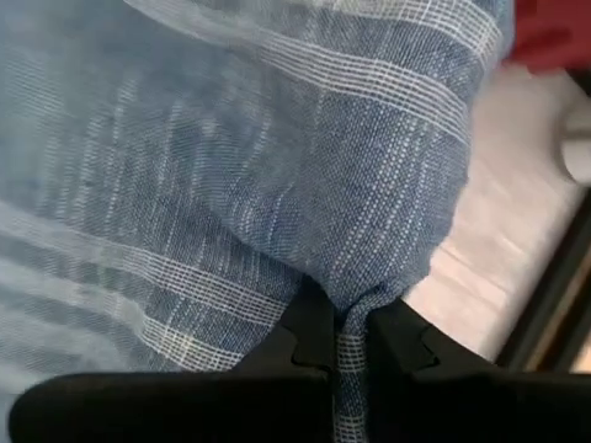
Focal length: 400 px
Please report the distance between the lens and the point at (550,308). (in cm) 35.5 cm.
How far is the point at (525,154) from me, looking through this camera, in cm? 33.5 cm.
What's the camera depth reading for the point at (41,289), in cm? 22.5 cm.
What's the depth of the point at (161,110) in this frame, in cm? 19.9 cm.
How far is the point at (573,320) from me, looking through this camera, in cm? 37.0 cm.
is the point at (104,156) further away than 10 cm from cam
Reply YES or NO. YES.
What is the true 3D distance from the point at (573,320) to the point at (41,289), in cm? 43.5 cm.
